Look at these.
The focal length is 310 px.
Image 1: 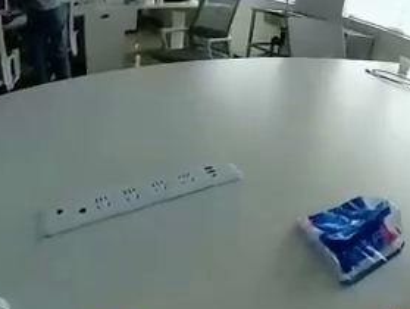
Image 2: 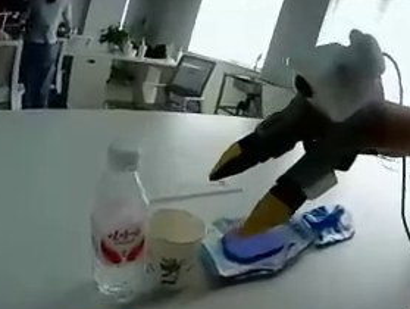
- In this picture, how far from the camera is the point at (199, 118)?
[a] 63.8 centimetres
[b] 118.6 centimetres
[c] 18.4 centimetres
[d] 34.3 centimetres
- b
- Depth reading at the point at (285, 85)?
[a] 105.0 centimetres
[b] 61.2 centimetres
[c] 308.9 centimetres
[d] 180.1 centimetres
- c
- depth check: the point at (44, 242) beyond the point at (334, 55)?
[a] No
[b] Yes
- b
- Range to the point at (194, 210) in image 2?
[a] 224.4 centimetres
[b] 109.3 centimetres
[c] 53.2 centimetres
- c
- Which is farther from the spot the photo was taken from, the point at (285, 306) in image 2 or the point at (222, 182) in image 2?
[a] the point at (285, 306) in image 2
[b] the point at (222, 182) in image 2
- b
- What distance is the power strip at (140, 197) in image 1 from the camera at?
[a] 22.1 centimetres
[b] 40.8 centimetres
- b
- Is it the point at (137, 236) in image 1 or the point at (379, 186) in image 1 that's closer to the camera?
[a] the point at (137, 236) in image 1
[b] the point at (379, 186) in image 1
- a
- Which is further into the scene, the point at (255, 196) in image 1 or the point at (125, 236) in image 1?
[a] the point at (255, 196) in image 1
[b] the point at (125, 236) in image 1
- a
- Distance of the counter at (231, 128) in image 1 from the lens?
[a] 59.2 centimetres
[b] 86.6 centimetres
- a
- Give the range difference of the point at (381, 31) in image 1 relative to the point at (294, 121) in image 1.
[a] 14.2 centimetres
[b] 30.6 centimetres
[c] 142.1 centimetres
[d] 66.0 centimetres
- c
